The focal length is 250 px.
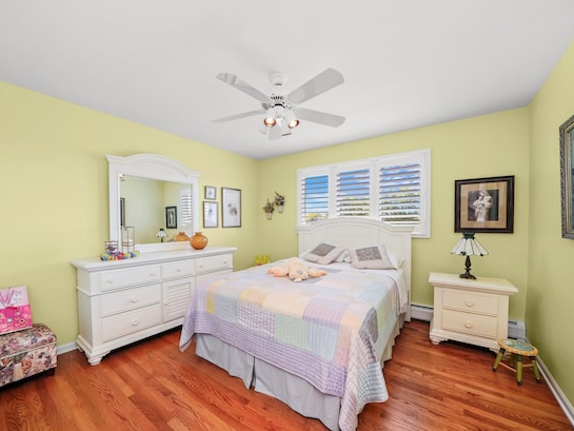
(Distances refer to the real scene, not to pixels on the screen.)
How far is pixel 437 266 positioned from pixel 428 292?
0.38m

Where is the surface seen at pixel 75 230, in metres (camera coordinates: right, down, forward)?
(-2.26, 0.16, 2.49)

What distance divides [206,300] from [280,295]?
77 centimetres

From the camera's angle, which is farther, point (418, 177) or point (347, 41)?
point (418, 177)

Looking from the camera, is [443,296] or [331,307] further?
[443,296]

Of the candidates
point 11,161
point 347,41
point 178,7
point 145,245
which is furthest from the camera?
point 145,245

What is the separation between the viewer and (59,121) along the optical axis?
2.37m

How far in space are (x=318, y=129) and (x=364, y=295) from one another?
7.37 ft

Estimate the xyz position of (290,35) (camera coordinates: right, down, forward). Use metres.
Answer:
(0.01, -1.20, 1.62)

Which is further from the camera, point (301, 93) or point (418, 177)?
point (418, 177)

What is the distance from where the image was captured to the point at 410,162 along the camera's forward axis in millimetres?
3478

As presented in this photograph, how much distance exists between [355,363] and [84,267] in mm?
2436

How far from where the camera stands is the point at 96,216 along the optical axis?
2654 millimetres

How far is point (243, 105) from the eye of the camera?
262cm

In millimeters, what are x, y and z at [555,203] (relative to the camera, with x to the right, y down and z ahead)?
(2177, -97, 2134)

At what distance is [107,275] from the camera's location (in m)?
2.34

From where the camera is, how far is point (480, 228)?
3060mm

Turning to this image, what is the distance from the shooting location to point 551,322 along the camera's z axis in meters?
2.18

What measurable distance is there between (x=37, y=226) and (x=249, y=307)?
220 cm

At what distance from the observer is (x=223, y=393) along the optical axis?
1.91m

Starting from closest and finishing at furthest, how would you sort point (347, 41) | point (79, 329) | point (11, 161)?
point (347, 41) → point (11, 161) → point (79, 329)

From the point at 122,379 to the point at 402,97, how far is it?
368cm

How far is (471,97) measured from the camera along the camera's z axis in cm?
258
